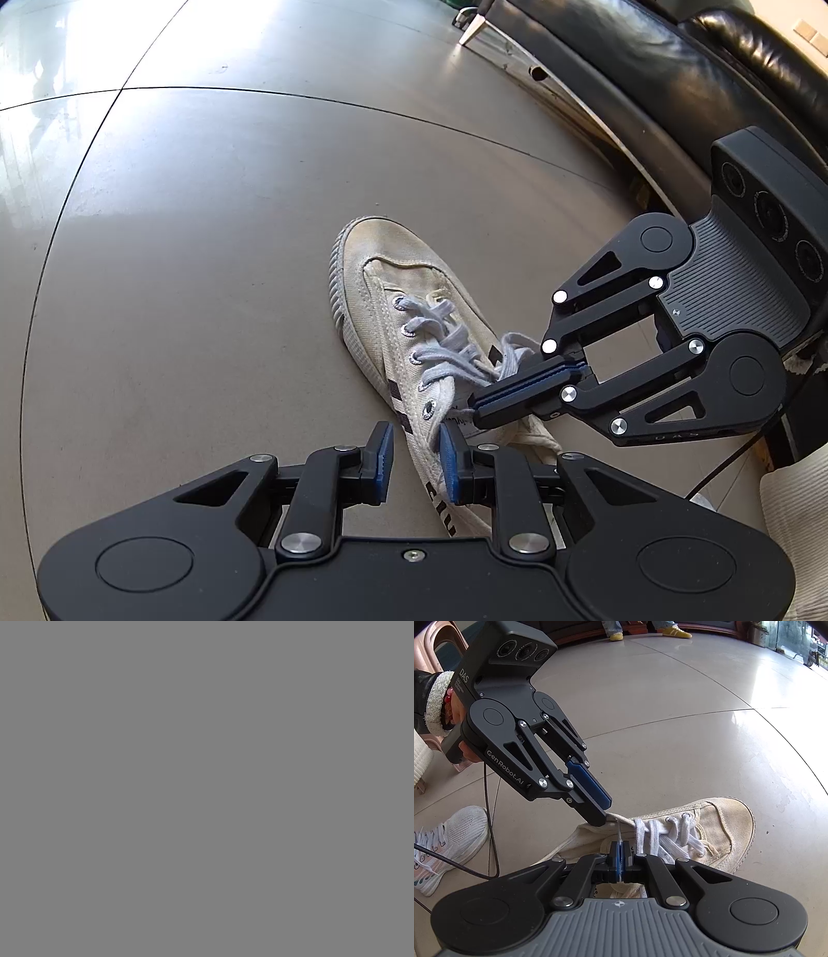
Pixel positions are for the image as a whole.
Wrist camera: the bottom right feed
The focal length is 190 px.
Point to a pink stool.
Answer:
(434, 644)

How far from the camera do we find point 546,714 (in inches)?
6.64

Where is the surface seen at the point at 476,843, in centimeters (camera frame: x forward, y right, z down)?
(27.5, -25.7, 7.0)

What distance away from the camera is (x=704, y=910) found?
5.2cm

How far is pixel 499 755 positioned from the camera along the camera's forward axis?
0.113 metres

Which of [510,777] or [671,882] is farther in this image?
[510,777]

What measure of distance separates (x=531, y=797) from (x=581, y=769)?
6.3cm

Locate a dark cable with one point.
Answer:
[491, 827]

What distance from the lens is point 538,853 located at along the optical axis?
0.260 meters

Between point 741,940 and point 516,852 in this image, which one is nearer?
point 741,940

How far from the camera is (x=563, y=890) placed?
6.4 cm

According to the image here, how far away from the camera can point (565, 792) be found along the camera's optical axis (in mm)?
155

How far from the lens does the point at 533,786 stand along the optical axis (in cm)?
13.0

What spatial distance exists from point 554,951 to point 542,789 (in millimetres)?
115

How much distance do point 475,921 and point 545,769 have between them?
120 millimetres

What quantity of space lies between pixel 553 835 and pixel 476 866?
0.543 ft

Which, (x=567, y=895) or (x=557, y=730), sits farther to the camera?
(x=557, y=730)

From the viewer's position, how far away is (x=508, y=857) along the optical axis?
0.863ft

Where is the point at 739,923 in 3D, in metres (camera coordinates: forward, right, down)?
(0.043, 0.037, 0.037)

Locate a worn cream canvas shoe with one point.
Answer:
(724, 825)
